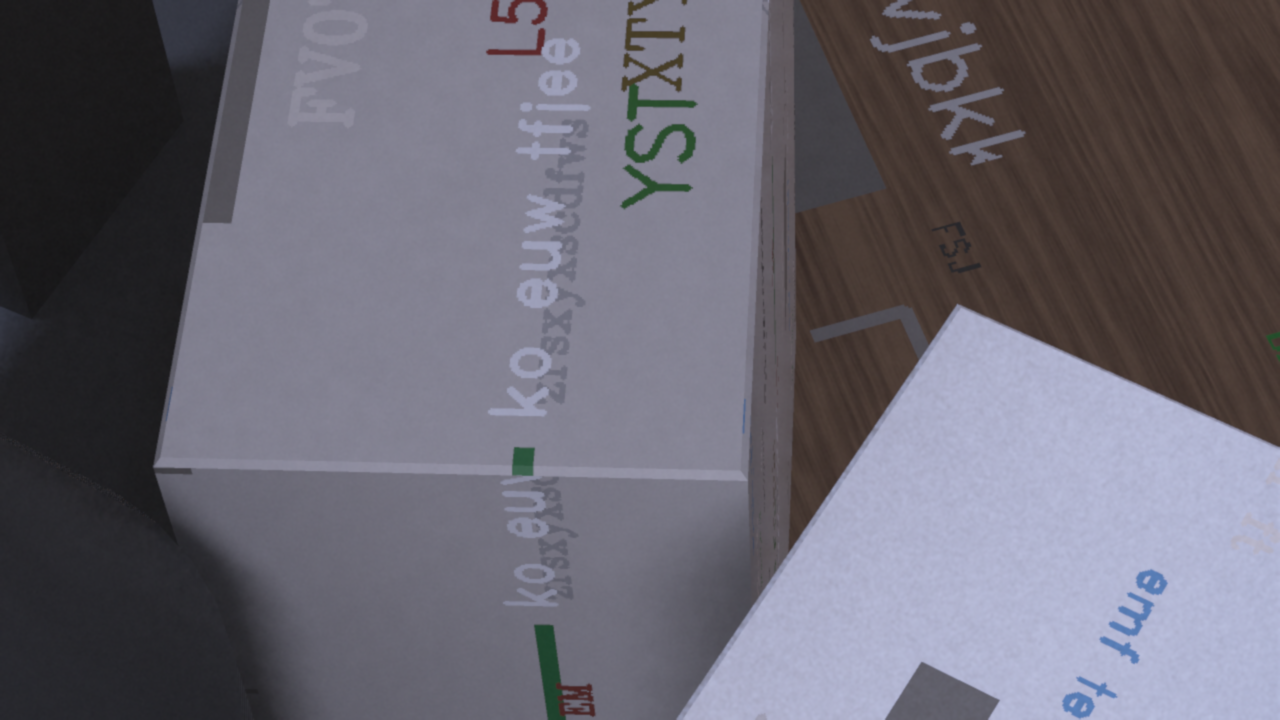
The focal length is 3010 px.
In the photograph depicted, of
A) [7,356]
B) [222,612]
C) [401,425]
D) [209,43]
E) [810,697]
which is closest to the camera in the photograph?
[810,697]

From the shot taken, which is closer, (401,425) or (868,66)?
(401,425)

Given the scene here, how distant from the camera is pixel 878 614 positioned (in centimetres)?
30.2

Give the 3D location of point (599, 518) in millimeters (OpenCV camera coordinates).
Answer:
(-5, 18, 337)

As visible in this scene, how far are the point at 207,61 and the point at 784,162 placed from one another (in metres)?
0.19

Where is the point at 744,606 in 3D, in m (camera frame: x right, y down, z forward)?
(0.012, 0.029, 0.351)

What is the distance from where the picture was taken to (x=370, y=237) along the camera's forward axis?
351 millimetres

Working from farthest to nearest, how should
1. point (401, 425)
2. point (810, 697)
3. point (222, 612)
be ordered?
point (222, 612)
point (401, 425)
point (810, 697)

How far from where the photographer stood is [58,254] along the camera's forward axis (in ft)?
1.90

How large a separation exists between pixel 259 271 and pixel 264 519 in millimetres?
29

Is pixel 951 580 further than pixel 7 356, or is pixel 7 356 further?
pixel 7 356

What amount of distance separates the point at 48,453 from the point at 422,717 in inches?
8.00

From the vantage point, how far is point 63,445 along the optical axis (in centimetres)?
56.2

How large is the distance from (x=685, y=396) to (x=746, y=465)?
0.037 ft

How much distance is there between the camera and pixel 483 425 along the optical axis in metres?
0.33

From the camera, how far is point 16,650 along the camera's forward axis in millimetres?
293

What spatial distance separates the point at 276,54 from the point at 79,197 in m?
0.22

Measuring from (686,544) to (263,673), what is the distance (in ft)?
0.20

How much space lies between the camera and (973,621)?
0.30m

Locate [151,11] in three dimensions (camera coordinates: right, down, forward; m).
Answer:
(-0.094, -0.067, 0.579)

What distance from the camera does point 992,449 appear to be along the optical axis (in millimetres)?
313

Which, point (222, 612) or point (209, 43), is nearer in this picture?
point (222, 612)

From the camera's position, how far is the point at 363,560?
34.8cm
